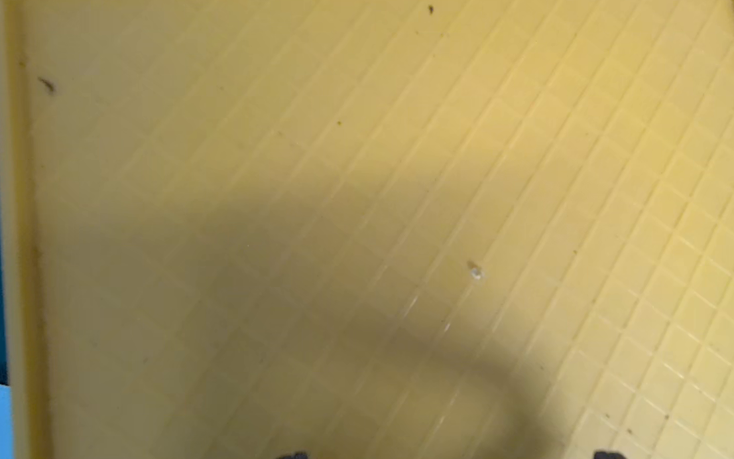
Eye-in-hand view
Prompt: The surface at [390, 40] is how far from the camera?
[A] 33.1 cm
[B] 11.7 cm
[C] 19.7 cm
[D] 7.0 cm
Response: B

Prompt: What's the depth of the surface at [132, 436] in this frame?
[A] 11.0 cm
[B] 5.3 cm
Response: A

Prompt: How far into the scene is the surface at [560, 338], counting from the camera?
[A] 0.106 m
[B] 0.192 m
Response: A

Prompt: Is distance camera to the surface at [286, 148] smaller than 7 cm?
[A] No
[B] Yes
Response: A

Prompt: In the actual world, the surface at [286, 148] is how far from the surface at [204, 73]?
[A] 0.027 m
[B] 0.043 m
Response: A

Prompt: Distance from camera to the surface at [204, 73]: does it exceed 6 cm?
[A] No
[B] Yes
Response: B

